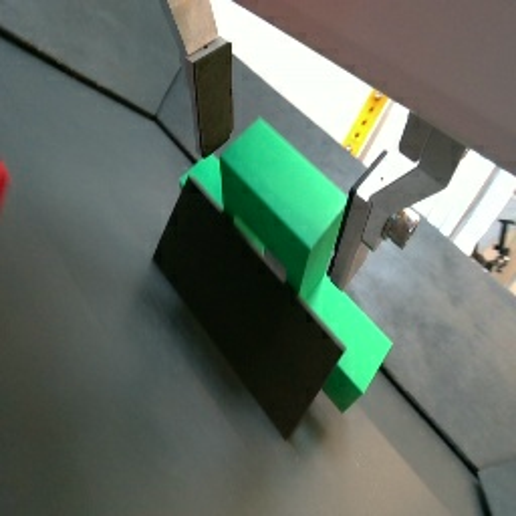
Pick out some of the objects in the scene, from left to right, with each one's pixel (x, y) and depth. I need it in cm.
1. black rectangular plate: [256, 321], 17.4 cm
2. yellow perforated strip: [375, 103], 53.8 cm

